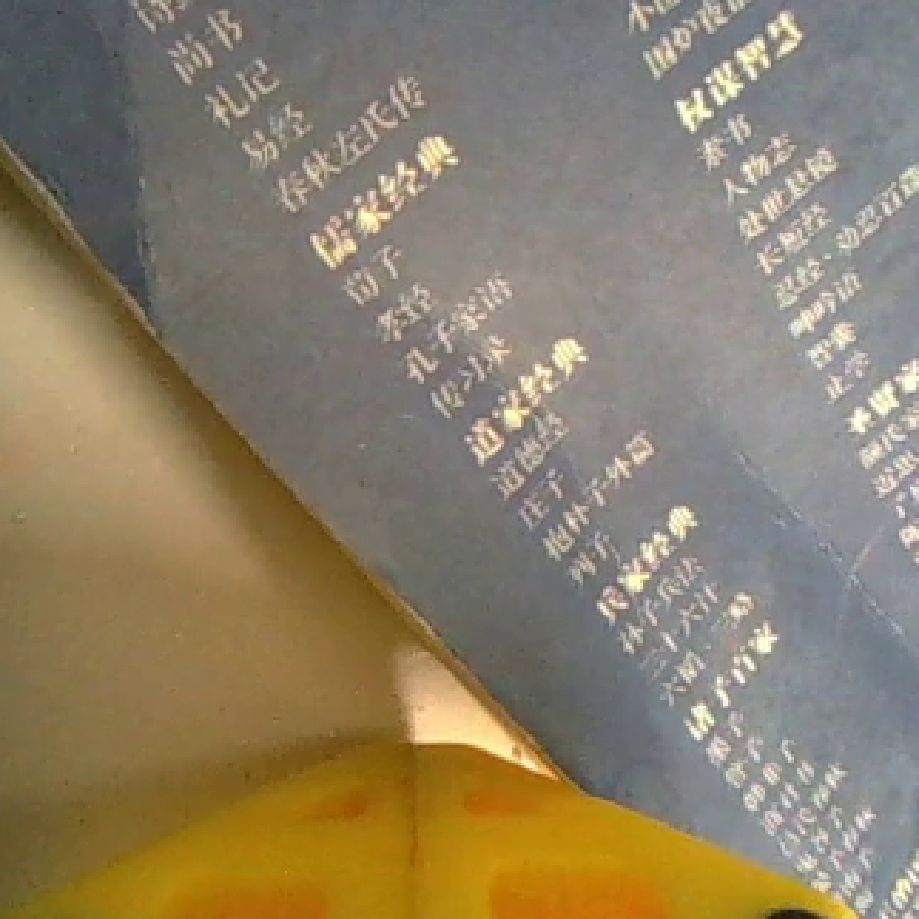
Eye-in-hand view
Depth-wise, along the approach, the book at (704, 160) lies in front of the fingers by 0.4 in.
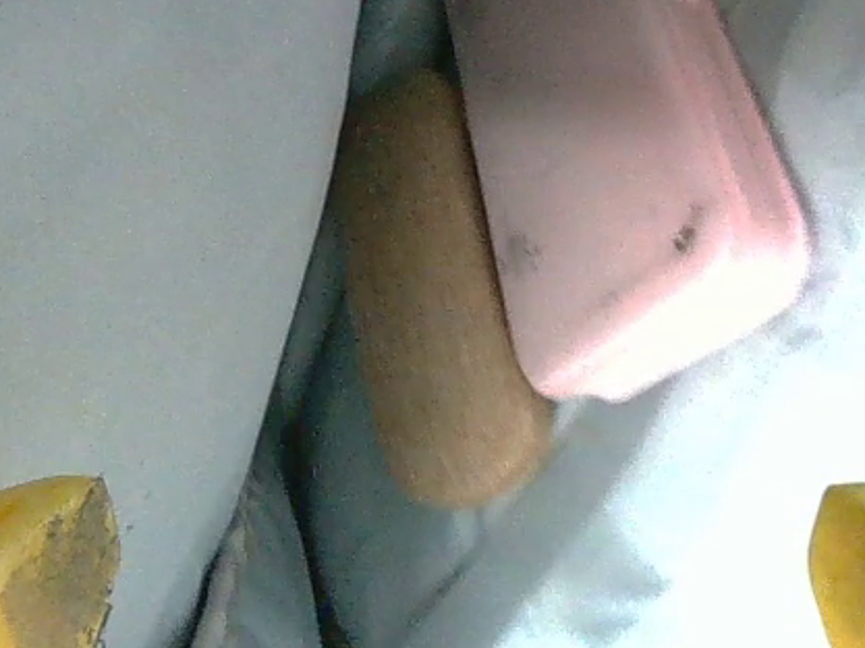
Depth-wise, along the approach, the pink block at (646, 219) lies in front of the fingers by 4.4 in.
